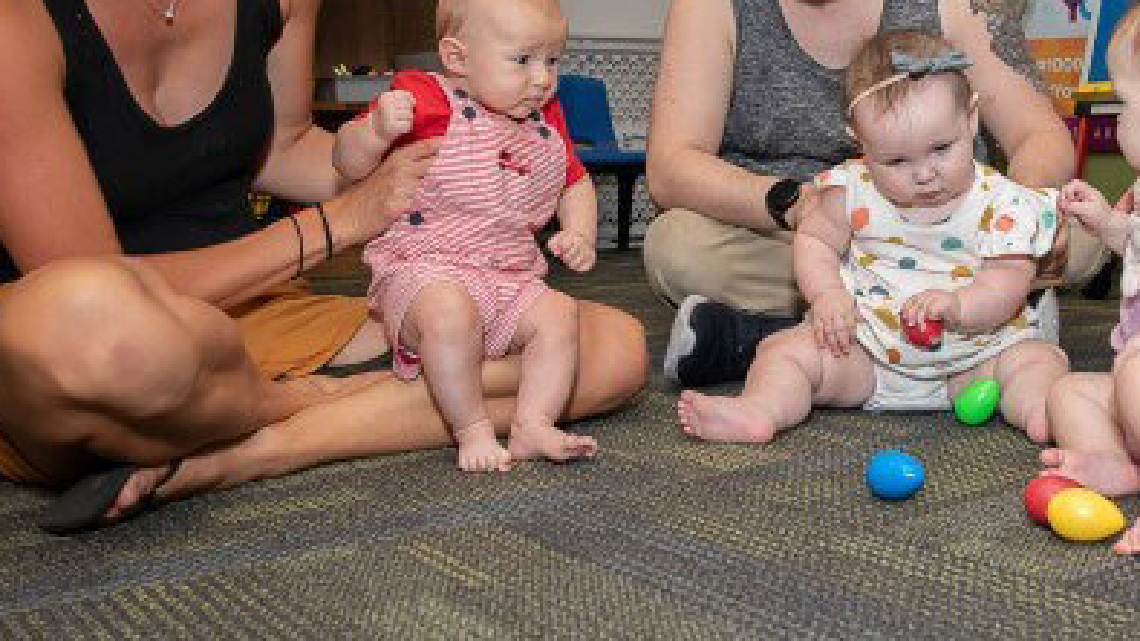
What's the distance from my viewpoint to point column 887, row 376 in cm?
It's about 189 cm away.
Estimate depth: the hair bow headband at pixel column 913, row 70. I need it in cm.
That's 173 cm.
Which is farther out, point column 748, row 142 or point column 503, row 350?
Point column 748, row 142 lies farther out.
